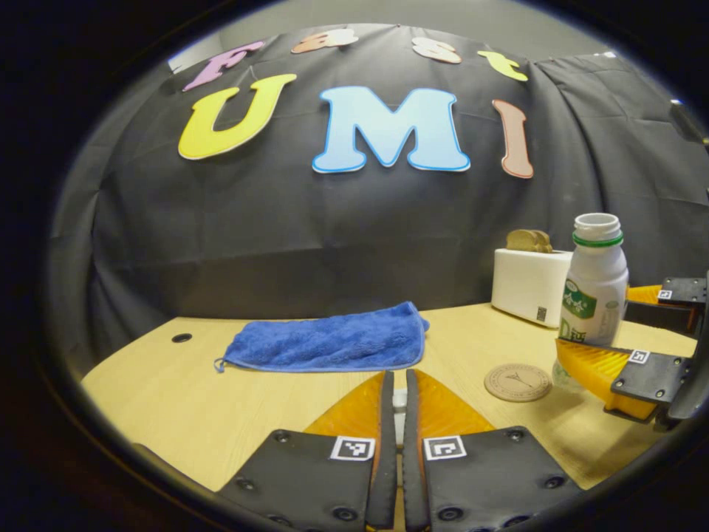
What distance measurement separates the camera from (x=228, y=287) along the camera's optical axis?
52.0cm

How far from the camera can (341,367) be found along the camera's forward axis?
0.319 metres

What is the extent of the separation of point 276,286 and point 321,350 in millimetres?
240

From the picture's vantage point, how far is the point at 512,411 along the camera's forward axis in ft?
0.528

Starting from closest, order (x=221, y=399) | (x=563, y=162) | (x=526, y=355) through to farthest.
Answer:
(x=221, y=399) → (x=526, y=355) → (x=563, y=162)

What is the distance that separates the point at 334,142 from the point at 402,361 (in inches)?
21.42

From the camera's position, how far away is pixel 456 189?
0.501m

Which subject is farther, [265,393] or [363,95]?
[363,95]

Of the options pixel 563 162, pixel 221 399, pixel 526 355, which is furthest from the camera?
pixel 563 162

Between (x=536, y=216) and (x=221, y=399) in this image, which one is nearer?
(x=221, y=399)

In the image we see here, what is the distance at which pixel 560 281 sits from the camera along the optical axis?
0.295 m

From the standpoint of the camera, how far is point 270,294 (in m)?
0.525

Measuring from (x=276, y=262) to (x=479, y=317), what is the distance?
0.482 metres

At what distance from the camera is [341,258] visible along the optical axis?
1.689 ft

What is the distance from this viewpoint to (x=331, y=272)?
51.8 cm

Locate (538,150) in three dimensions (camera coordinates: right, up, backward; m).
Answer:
(0.572, 0.442, -0.488)

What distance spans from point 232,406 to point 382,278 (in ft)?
1.366

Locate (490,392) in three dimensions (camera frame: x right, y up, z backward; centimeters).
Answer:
(15.4, -17.5, -20.5)

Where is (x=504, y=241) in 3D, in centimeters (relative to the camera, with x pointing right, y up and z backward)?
(38.5, 7.4, -51.4)

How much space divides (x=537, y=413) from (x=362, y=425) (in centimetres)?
22.3

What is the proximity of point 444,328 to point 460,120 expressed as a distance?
0.631 m

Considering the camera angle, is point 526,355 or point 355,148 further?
point 355,148

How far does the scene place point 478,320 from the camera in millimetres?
442
